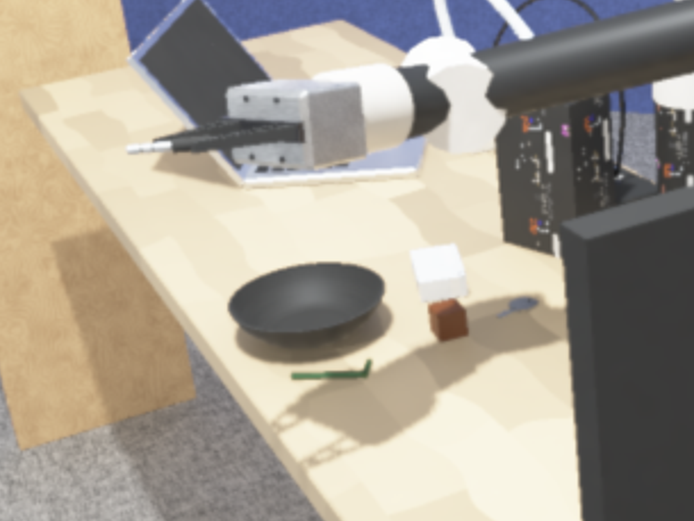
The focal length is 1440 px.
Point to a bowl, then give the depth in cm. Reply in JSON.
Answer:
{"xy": [308, 303], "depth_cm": 134.7}

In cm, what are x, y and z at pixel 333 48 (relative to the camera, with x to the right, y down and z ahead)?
(-2.0, -32.0, 217.3)

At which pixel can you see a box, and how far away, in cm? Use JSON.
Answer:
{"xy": [554, 171], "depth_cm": 134.8}

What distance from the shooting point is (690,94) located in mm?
1280

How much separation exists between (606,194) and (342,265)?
0.264 metres

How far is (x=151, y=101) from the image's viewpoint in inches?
80.22

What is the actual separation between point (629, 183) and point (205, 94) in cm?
54.6

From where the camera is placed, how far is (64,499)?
2.545 metres

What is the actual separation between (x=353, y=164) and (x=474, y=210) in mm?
197

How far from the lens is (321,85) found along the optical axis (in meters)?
0.992

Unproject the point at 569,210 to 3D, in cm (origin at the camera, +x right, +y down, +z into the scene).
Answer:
(21.1, -4.7, 135.1)

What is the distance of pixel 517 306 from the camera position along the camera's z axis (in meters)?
1.297

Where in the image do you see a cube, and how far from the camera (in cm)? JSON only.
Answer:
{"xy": [447, 319], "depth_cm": 125.0}

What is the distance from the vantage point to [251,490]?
2.492m

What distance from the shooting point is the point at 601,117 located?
134.1 cm

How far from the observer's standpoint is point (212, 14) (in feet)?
6.193

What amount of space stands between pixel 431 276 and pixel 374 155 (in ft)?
1.243
